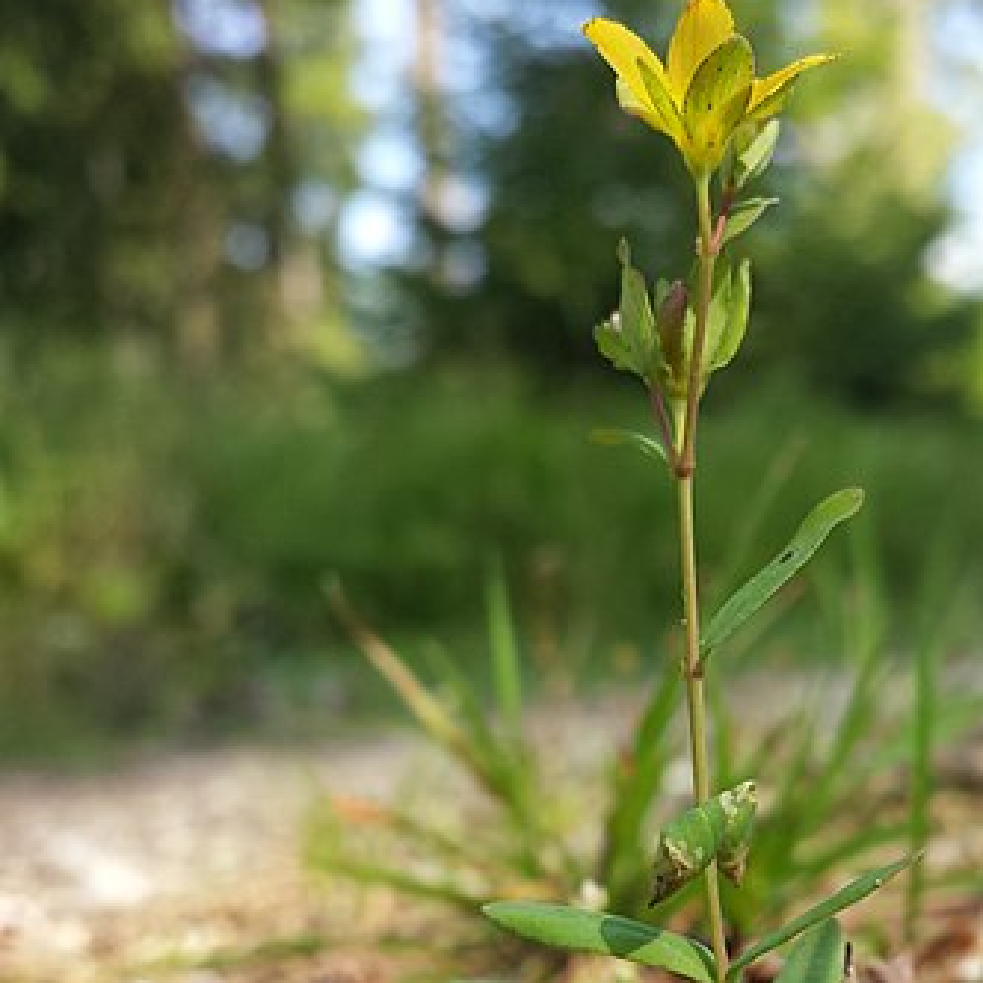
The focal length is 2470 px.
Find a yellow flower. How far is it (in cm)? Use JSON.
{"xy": [697, 81], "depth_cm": 17.7}
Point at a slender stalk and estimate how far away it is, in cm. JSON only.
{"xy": [700, 738], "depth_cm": 18.6}
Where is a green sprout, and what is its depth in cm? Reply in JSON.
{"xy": [720, 821], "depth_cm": 18.3}
